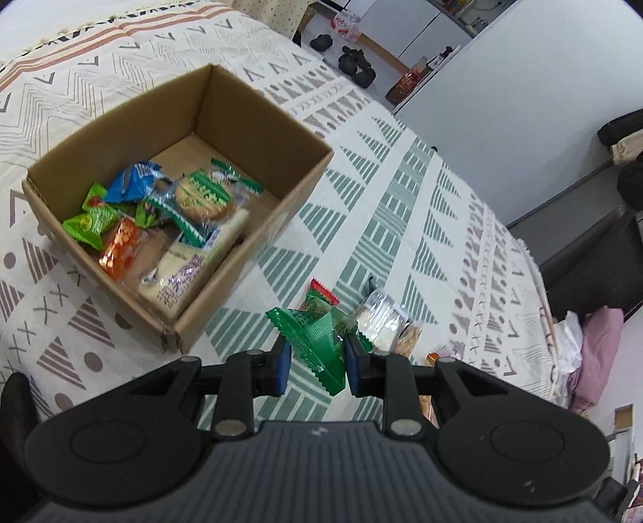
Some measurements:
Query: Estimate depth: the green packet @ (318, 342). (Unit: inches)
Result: 5.3
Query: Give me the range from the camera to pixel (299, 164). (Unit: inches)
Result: 10.2
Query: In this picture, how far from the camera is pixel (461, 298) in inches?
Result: 16.4
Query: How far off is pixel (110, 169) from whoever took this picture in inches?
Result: 7.7
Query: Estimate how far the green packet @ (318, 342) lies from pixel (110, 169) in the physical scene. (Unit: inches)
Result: 8.6
